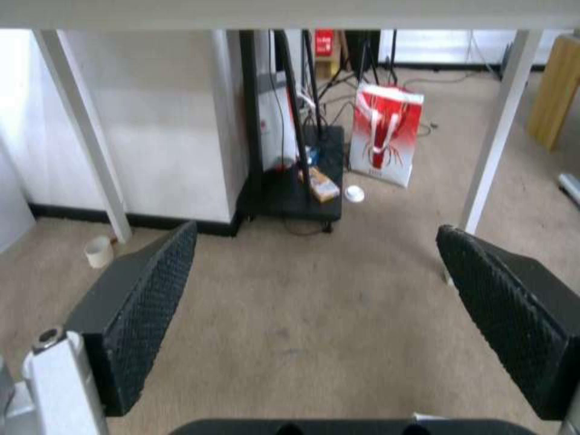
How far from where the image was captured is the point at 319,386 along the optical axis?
74.7 cm

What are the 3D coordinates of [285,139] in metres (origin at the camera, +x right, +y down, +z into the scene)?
(-0.018, -0.243, 1.193)

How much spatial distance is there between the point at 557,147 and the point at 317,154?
1.351 meters

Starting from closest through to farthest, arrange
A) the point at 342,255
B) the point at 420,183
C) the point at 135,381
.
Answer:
the point at 135,381 < the point at 342,255 < the point at 420,183

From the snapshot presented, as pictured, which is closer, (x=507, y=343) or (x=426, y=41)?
(x=507, y=343)

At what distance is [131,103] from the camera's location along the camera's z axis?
97.1 cm

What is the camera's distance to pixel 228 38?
3.223 feet

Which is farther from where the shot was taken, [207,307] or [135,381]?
[207,307]

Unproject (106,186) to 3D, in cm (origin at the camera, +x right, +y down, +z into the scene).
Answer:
(-65.8, -8.8, 104.4)

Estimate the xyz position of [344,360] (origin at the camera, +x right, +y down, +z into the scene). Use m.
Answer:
(0.147, 0.290, 0.795)

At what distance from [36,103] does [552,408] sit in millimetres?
1404

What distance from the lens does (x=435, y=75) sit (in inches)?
100.43

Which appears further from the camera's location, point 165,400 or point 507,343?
point 165,400

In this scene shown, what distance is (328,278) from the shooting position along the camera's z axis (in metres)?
0.997

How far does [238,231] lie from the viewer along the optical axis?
1.169 metres

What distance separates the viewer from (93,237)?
1.180 metres

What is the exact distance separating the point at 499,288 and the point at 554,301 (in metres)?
0.013

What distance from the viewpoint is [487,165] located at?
76.2cm

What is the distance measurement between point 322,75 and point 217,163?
169.4cm

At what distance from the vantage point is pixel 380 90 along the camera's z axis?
4.233 ft

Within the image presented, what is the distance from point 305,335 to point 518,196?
43.94 inches

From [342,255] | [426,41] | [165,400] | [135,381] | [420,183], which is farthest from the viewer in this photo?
[426,41]

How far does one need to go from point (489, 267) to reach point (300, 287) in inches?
35.28
